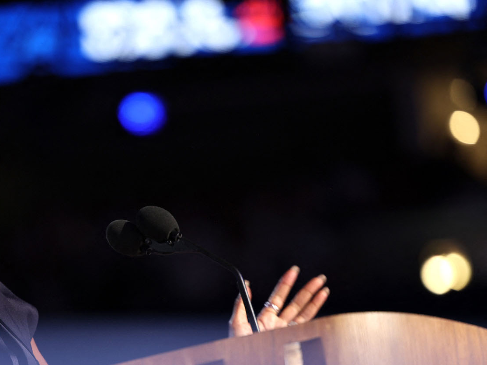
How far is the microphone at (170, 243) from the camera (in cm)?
480.7
